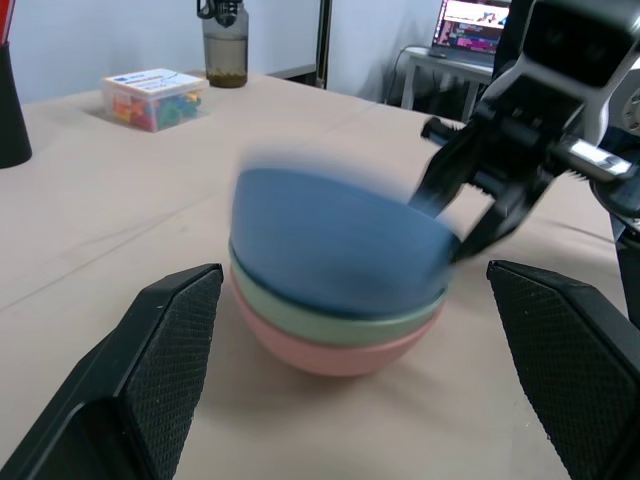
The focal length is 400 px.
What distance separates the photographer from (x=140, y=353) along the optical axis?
62mm

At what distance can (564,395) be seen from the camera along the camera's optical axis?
0.071 m

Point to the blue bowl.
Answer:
(334,241)

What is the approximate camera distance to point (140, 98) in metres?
0.565

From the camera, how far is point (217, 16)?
73.4 cm

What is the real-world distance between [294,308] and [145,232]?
0.770ft

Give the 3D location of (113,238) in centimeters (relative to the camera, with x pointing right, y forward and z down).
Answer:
(-18.7, 35.8, -0.4)

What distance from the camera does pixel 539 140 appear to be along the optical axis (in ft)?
0.654

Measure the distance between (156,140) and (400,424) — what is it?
48.8cm

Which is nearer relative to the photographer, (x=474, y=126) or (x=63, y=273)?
(x=474, y=126)

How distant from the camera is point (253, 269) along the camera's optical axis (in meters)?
0.200

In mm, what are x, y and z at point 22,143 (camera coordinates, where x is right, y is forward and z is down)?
(-351, 463, -118)

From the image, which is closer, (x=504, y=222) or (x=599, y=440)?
(x=599, y=440)

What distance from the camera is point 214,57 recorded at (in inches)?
30.66

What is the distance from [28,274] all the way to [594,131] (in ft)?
1.308

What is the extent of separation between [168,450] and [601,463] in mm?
72

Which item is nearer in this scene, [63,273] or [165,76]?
[63,273]

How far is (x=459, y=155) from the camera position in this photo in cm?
21.9
